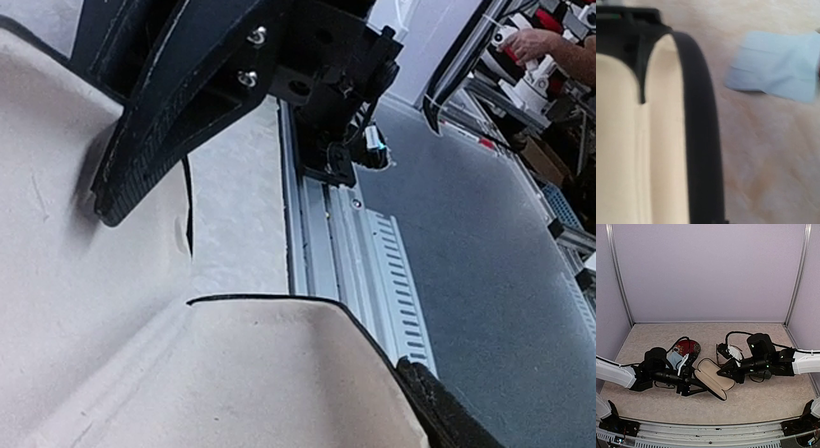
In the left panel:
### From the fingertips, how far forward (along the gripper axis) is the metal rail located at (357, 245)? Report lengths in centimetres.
Estimated 27.0cm.

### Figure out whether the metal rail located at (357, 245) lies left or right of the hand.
Looks like right.

